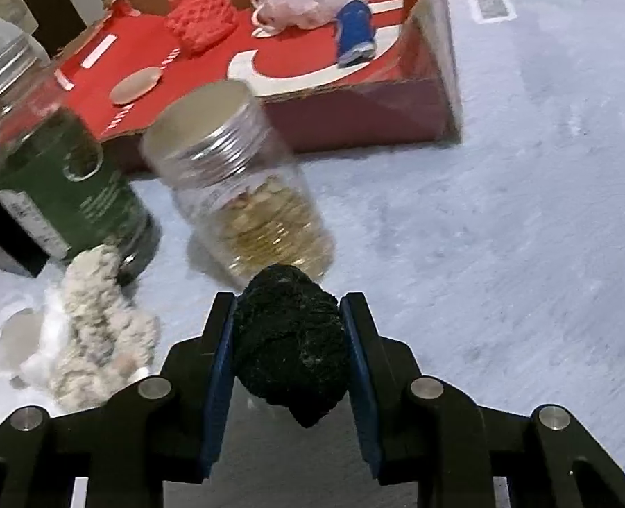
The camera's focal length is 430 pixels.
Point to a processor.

can't see any processor

Is the black pom-pom farther from the camera than pixel (357, 104)? Return a boolean.

false

Find the big dark jar. Give the pixel, then the depth in inches.

(54, 164), 6.1 inches

